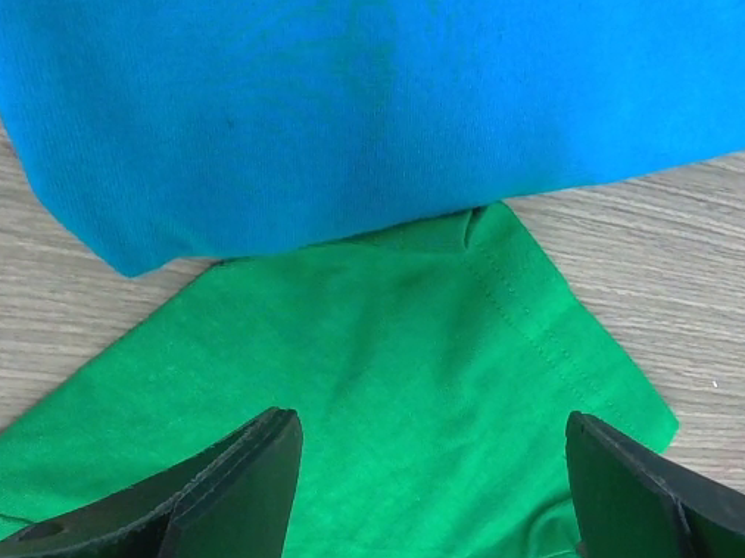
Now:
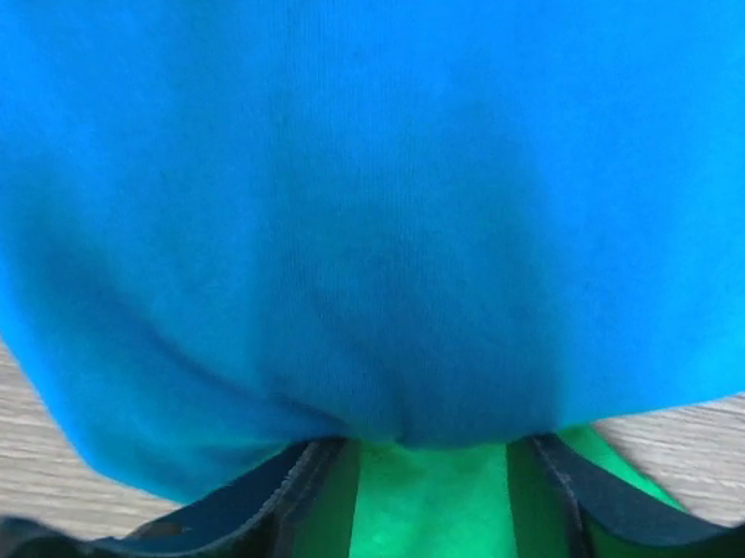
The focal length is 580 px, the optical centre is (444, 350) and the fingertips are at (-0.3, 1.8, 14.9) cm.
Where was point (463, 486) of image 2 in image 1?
[398, 297]
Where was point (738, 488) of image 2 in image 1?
[628, 295]
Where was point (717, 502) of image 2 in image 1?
[612, 309]
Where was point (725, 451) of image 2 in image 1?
[615, 261]
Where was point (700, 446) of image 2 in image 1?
[595, 257]
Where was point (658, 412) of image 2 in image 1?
[559, 224]
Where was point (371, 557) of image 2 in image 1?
[316, 365]
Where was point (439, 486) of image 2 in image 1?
[375, 295]
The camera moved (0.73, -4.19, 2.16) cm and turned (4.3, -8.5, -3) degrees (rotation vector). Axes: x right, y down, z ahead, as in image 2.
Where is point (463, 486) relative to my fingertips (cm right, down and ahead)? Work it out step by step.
Same point in image 1: (398, 297)
Lens distortion: small
Without the rotation = (398, 297) rotated by (-4.3, 8.5, 3) degrees = (486, 341)
Shift in y = 341 − 486 = -145 px
Pixels from centre = 341 − 350 = -9 px
Depth = (focal length × move down − pixels from centre × move ahead) / shift = (580 × (-4.19) − (-9) × 2.16) / (-145) = (-2430.2 − (-19.44)) / (-145) = -2410.76 / (-145) = 16.6 cm
Right of the camera = (x − centre x) × depth / focal length = (463 − 444) × 16.6 / 580 = 0.5 cm
Down from the camera = (y − centre y) × depth / focal length = (486 − 350) × 16.6 / 580 = 3.9 cm
From the fingertips = (right, down, depth) − fingertips = (0.5, 3.9, 16.6) − (-0.3, 1.8, 14.9) = (0.8, 2.1, 1.7) cm
If I closed now, would that point be between the fingertips? no
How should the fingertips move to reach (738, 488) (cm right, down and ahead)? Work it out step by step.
Same point in image 1: (628, 295)
Lens distortion: small
Without the rotation = (628, 295) rotated by (-4.3, 8.5, 3) degrees = (729, 349)
Shift in y = 349 − 488 = -139 px
Pixels from centre = 349 − 350 = -1 px
Depth = (focal length × move down − pixels from centre × move ahead) / shift = (580 × (-4.19) − (-1) × 2.16) / (-139) = (-2430.2 − (-2.16)) / (-139) = -2428.04 / (-139) = 17.5 cm
Right of the camera = (x − centre x) × depth / focal length = (738 − 444) × 17.5 / 580 = 8.9 cm
Down from the camera = (y − centre y) × depth / focal length = (488 − 350) × 17.5 / 580 = 4.2 cm
From the fingertips = (right, down, depth) − fingertips = (8.9, 4.2, 17.5) − (-0.3, 1.8, 14.9) = (9.2, 2.4, 2.6) cm
If I closed now, would that point be between the fingertips? no
